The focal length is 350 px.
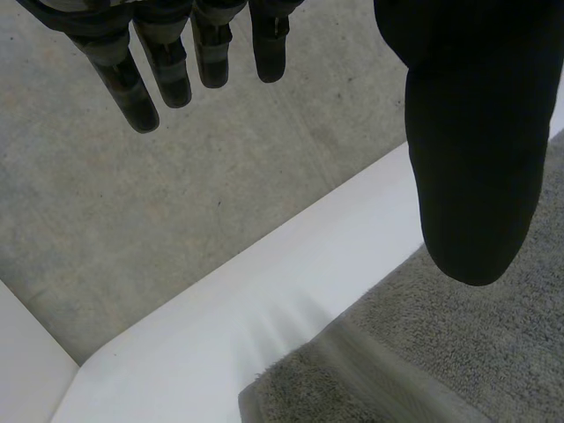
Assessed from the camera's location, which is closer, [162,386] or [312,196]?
[162,386]

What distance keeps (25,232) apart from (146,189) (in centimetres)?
20.1

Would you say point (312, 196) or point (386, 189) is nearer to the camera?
point (386, 189)

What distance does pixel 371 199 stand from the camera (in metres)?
0.53

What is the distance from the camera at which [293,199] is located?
0.68 metres

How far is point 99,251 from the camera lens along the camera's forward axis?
0.59m

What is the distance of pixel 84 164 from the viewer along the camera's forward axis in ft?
1.87

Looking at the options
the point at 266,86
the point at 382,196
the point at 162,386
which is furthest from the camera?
the point at 266,86

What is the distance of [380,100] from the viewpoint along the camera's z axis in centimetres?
69.9

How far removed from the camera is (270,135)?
2.124 feet

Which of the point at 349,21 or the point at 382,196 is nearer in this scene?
the point at 382,196

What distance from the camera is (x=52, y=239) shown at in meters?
0.57

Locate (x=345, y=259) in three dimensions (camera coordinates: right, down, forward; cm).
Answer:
(7.4, 5.3, 40.7)

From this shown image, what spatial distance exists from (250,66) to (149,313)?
483 millimetres

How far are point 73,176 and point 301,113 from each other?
0.41 meters

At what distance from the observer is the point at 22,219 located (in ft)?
1.82

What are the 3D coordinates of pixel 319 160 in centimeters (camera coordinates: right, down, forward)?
(7.2, -10.5, 68.0)

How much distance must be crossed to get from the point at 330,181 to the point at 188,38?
1.191 feet

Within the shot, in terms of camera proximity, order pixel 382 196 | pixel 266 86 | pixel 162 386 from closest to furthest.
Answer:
1. pixel 162 386
2. pixel 382 196
3. pixel 266 86

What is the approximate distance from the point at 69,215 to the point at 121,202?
3.31 inches

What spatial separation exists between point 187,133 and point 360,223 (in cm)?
34.2

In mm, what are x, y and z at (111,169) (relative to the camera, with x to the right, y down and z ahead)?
(-289, -76, 581)

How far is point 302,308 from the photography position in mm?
366
